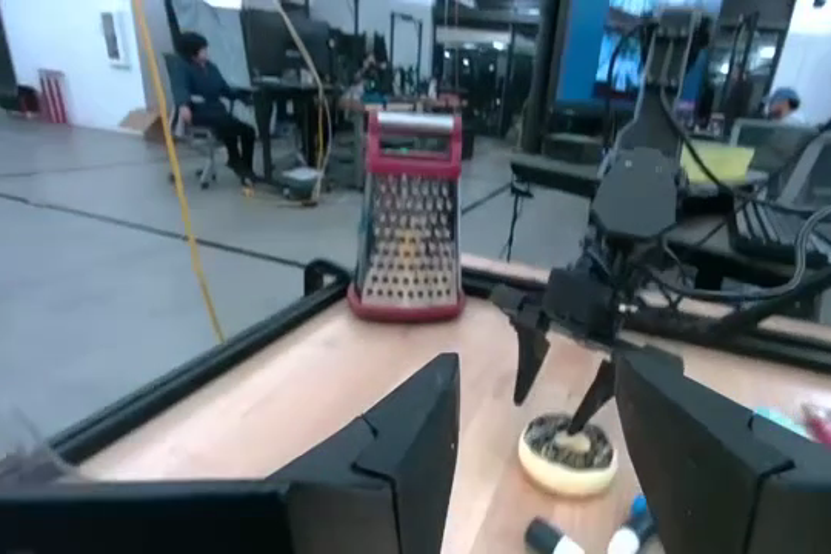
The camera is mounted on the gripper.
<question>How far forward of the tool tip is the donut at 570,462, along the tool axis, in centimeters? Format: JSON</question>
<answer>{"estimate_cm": 22}</answer>
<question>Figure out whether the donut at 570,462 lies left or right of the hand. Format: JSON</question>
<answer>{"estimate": "right"}</answer>
